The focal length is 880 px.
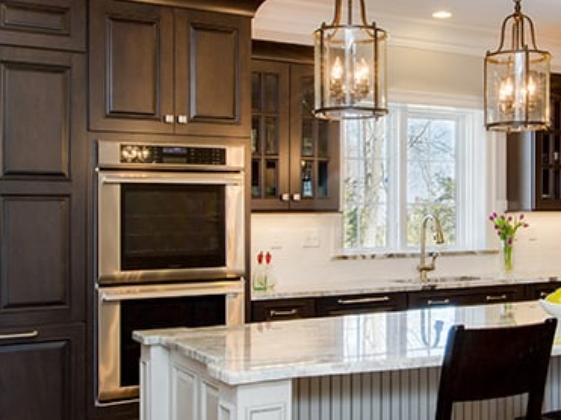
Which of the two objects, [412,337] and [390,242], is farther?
[390,242]

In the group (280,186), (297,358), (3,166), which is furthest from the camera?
(280,186)

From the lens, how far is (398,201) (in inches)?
239

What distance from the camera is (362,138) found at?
6.02 m

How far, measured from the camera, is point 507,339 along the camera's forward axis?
2.29 metres

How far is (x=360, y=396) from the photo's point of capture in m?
2.85

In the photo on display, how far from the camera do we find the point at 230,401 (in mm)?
2344

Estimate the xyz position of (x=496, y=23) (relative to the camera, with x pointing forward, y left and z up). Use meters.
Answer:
(5.91, -1.47, 1.26)

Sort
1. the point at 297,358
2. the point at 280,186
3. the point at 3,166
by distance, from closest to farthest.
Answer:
the point at 297,358 < the point at 3,166 < the point at 280,186

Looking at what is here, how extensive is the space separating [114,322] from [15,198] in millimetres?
726

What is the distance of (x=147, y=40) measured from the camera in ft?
15.2

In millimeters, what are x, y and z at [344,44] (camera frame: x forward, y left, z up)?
(2825, -209, 518)

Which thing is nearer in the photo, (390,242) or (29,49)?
(29,49)

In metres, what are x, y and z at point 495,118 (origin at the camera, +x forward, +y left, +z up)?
(3.16, -0.79, 0.34)

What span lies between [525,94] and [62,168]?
2.33m

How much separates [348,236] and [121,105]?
1.96 metres

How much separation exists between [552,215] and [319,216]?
1964 millimetres

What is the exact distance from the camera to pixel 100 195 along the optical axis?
4.46m

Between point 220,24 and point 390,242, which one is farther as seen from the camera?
point 390,242

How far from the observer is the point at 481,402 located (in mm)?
2986

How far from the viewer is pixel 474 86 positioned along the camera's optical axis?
6239mm

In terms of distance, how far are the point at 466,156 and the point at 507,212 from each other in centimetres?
53

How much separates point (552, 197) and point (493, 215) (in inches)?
18.3
